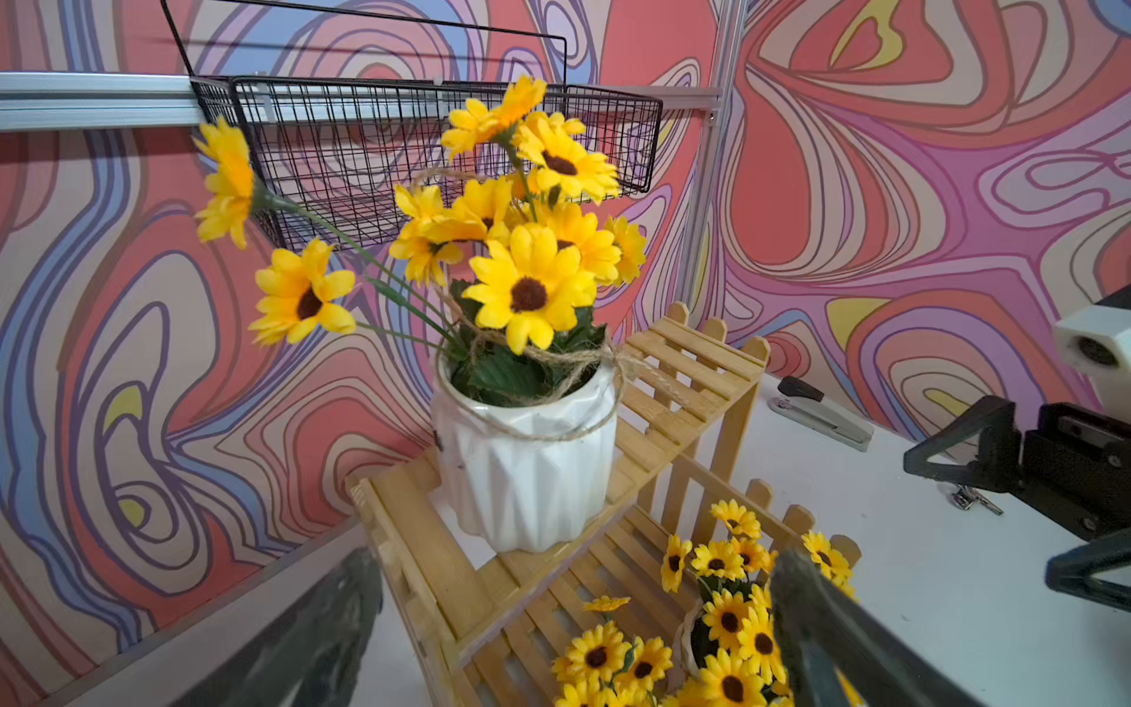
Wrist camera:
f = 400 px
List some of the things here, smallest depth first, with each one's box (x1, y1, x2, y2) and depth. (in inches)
yellow artificial sunflower: [193, 116, 265, 250]; 4.3 in
yellow artificial sunflower: [464, 224, 596, 355]; 4.8 in
yellow artificial sunflower: [249, 238, 356, 345]; 4.9 in
yellow artificial sunflower: [441, 98, 504, 158]; 5.2 in
yellow artificial sunflower: [517, 118, 619, 204]; 5.4 in
yellow artificial sunflower: [539, 203, 621, 285]; 5.8 in
white ceramic flower pot: [431, 356, 617, 552]; 6.5 in
yellow artificial sunflower: [614, 637, 673, 693]; 9.5 in
yellow artificial sunflower: [565, 622, 630, 683]; 9.5 in
yellow artificial sunflower: [702, 589, 747, 652]; 11.1 in
yellow artificial sunflower: [802, 531, 852, 584]; 11.8 in
yellow artificial sunflower: [710, 499, 761, 539]; 12.2 in
yellow artificial sunflower: [661, 534, 692, 593]; 12.2 in
yellow artificial sunflower: [692, 541, 745, 580]; 12.3 in
wooden plant stand: [348, 303, 813, 707]; 13.6 in

